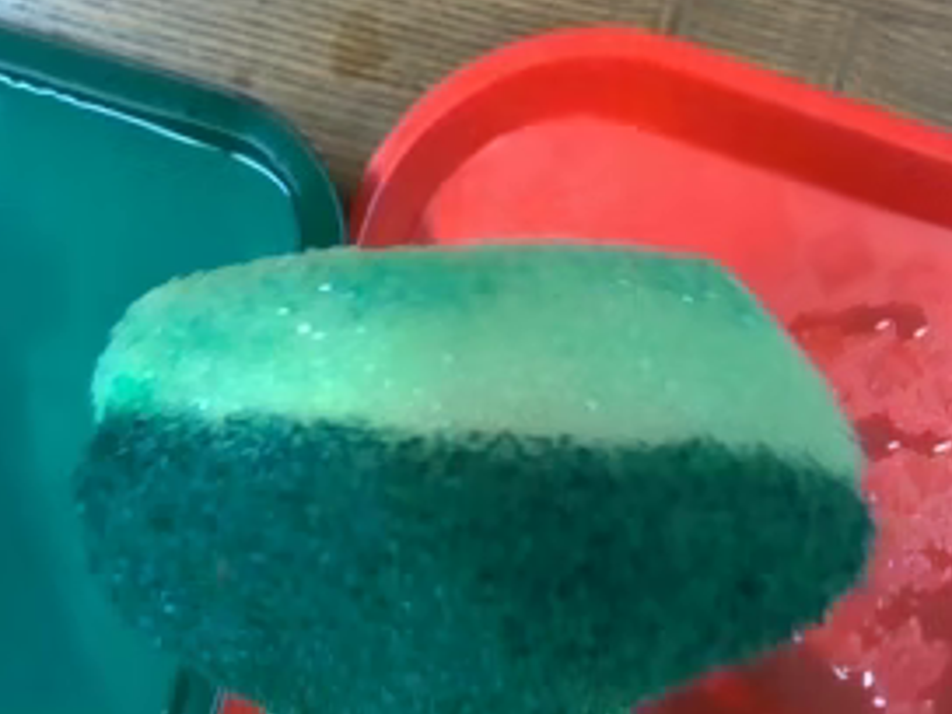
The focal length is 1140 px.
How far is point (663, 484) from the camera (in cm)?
6.8
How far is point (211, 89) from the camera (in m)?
0.21
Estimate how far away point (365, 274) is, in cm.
7.5
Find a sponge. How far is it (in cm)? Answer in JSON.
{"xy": [467, 484], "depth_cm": 6.6}
